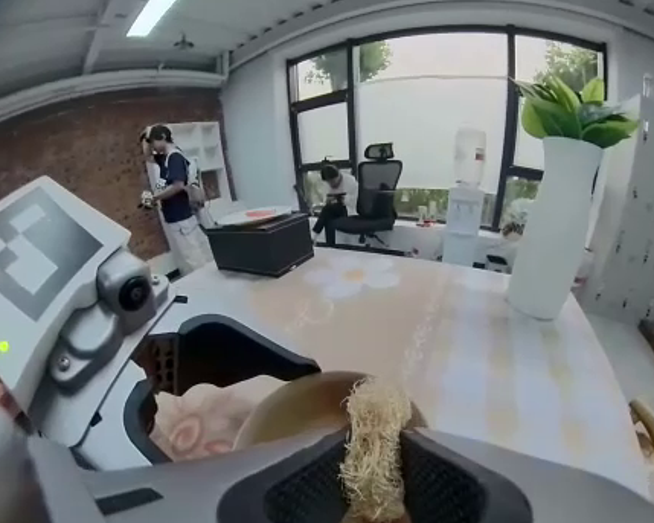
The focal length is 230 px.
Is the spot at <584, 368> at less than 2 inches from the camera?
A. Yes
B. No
B
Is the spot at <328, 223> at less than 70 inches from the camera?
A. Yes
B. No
B
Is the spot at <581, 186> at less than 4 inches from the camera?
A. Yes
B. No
B
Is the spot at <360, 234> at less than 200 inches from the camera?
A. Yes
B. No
A
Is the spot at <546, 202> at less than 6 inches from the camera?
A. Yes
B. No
B
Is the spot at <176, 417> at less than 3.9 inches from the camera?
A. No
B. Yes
A
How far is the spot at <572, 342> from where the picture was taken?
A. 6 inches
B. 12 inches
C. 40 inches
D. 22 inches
A
